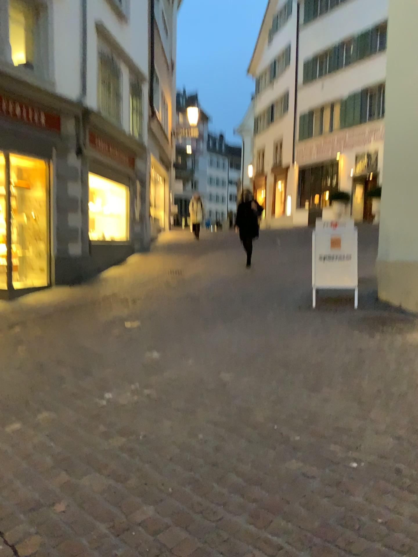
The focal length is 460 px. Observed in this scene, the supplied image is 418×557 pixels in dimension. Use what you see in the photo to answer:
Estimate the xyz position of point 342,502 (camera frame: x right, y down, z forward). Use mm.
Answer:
(565, 974, 1944)

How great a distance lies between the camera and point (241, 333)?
4.38 meters

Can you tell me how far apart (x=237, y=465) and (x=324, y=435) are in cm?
55

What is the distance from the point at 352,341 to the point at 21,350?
3.12m

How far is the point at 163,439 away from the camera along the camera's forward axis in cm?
260

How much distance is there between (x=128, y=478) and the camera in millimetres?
2244

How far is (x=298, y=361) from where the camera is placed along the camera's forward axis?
147 inches

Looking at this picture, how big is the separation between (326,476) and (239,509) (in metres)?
0.46

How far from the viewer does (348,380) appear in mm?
3289

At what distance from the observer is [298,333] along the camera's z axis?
4297 millimetres

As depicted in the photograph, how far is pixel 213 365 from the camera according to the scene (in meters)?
3.73

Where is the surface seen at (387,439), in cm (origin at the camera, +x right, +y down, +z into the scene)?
(95, 89, 244)

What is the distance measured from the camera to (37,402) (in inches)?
129

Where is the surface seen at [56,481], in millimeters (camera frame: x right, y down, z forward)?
(-740, 1018, 2244)

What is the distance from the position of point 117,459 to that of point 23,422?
0.89m

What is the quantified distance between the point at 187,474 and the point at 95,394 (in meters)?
1.33

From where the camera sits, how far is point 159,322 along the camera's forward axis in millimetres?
4836
